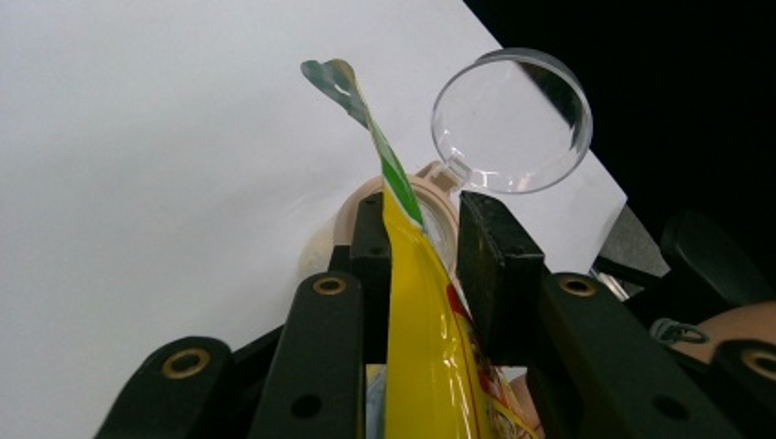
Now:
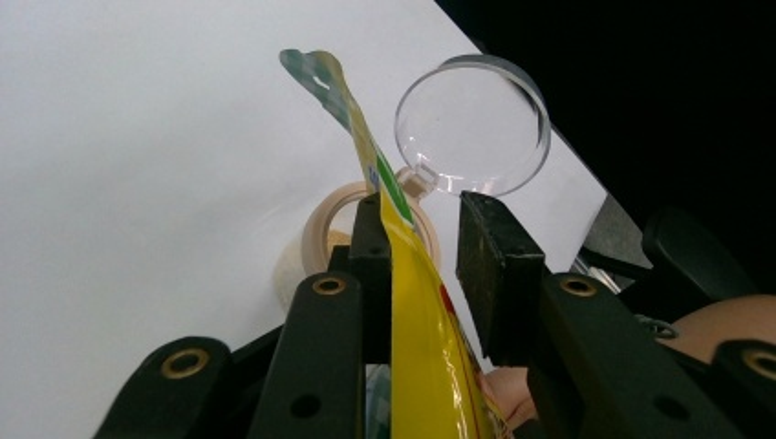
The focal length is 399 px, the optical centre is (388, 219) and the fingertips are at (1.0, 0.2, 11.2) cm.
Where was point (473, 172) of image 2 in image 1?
[508, 168]
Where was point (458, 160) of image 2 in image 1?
[493, 155]
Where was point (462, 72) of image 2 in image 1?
[503, 65]
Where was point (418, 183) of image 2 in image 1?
[449, 177]
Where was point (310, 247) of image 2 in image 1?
[341, 237]
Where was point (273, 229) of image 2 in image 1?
[300, 219]
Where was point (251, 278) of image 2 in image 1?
[276, 267]
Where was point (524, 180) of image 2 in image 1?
[561, 176]
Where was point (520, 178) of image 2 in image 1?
[557, 174]
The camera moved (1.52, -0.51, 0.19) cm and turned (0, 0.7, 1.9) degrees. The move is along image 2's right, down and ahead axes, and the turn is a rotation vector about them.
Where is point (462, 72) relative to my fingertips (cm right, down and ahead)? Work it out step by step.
Same point in image 1: (503, 65)
Lens distortion: small
Corrected for the turn = (503, 65) rotated by (0, -0.7, -1.9) degrees = (493, 62)
Disparity in x = 493 - 462 = 31 px
Pixels from centre = 493 - 388 = 105 px
Depth = (focal length · move right - pixels from centre · move ahead) / disparity = (399 · 1.52 - 105 · 0.19) / 31 = (606.48 - 19.95) / 31 = 586.53 / 31 = 18.9 cm
Right of the camera = (x - centre x) · depth / focal length = (462 - 388) · 18.9 / 399 = 3.5 cm
Down from the camera = (y - centre y) · depth / focal length = (72 - 219) · 18.9 / 399 = -7.0 cm
Offset = (right, down, depth) - fingertips = (3.5, -7.0, 18.9) - (1.0, 0.2, 11.2) = (2.5, -7.2, 7.7) cm
Would the fingertips close on that exact spot? no
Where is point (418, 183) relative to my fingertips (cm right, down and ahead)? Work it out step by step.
Same point in image 1: (449, 177)
Lens distortion: small
Corrected for the turn = (449, 177) rotated by (0, -0.7, -1.9) degrees = (443, 175)
Disparity in x = 443 - 418 = 25 px
Pixels from centre = 443 - 388 = 55 px
Depth = (focal length · move right - pixels from centre · move ahead) / disparity = (399 · 1.52 - 55 · 0.19) / 25 = (606.48 - 10.45) / 25 = 596.03 / 25 = 23.8 cm
Right of the camera = (x - centre x) · depth / focal length = (418 - 388) · 23.8 / 399 = 1.8 cm
Down from the camera = (y - centre y) · depth / focal length = (183 - 219) · 23.8 / 399 = -2.1 cm
Offset = (right, down, depth) - fingertips = (1.8, -2.1, 23.8) - (1.0, 0.2, 11.2) = (0.8, -2.3, 12.6) cm
Would the fingertips close on that exact spot? no
